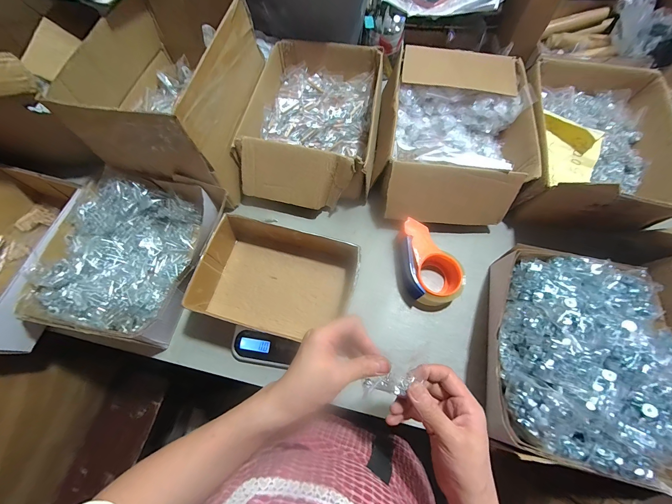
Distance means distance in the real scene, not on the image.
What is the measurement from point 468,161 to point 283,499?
529 mm

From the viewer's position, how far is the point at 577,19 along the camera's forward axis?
27.33 inches

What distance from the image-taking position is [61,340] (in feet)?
1.919

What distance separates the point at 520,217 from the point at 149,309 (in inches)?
28.47

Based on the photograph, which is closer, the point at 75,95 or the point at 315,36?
the point at 75,95

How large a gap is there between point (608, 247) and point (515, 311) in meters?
0.276

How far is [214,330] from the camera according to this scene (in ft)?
1.698

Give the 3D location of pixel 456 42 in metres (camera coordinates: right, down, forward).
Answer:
(0.302, -0.524, 0.706)

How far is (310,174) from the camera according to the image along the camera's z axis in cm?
54.4

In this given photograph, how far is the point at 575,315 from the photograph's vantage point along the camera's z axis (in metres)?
0.382

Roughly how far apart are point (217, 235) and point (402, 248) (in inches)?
13.23

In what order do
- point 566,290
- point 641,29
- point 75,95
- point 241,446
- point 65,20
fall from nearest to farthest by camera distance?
1. point 241,446
2. point 566,290
3. point 75,95
4. point 65,20
5. point 641,29

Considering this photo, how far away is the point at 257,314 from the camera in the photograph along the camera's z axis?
49.2 centimetres

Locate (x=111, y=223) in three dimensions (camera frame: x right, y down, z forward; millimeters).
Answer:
(-408, -52, 514)

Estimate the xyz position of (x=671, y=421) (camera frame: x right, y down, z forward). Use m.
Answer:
(0.408, 0.206, 0.344)

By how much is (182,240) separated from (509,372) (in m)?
0.619

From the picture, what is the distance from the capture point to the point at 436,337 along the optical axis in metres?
0.519

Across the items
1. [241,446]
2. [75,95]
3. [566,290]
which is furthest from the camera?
[75,95]

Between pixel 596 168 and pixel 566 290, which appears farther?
pixel 596 168

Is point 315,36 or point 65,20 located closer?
point 65,20

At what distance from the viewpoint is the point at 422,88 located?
58.9cm

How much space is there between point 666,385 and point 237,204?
73.6 centimetres

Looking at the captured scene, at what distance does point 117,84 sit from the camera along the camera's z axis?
545 mm
